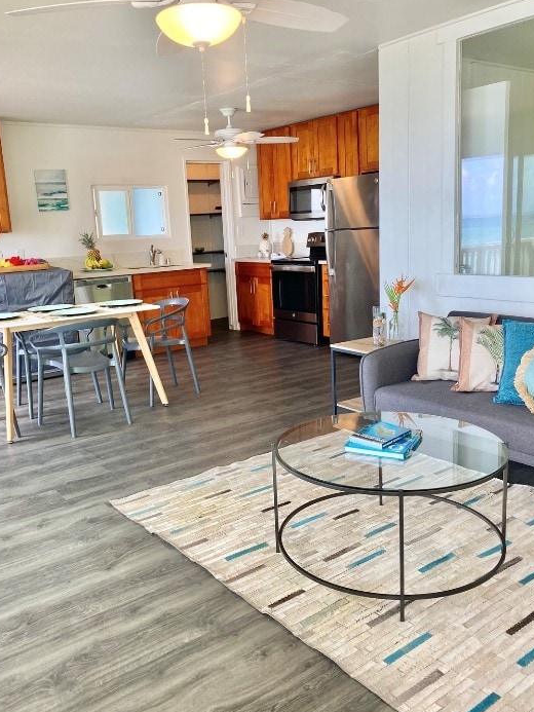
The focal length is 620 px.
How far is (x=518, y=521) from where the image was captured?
8.59ft

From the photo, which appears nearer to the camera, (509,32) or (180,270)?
(509,32)

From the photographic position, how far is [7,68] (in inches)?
161

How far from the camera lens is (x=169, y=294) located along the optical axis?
22.4 feet

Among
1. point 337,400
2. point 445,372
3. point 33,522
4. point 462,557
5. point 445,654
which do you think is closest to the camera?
point 445,654

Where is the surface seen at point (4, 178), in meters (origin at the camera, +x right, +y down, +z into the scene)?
(-2.49, -1.69, 5.91)

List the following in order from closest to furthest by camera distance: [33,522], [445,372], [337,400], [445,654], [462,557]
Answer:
[445,654] → [462,557] → [33,522] → [445,372] → [337,400]

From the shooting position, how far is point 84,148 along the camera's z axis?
21.7 feet

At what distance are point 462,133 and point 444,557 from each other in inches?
104

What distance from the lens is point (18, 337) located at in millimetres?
4694

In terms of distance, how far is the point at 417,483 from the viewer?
2.08 m

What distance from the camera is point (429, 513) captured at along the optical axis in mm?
2732

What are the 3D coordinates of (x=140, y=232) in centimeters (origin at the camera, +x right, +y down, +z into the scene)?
(-146, -142, 717)

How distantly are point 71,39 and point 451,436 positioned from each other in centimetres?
301

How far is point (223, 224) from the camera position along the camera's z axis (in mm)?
7912

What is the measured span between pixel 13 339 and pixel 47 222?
185 centimetres

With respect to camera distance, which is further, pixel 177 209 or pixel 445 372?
pixel 177 209

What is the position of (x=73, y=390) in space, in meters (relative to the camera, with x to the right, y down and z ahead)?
(-1.64, 0.30, 5.29)

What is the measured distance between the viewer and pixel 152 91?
5.02 meters

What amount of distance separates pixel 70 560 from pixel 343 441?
3.97 feet

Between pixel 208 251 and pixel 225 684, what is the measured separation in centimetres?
725

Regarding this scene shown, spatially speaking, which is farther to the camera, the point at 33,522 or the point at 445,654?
the point at 33,522

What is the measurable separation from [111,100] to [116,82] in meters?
0.68
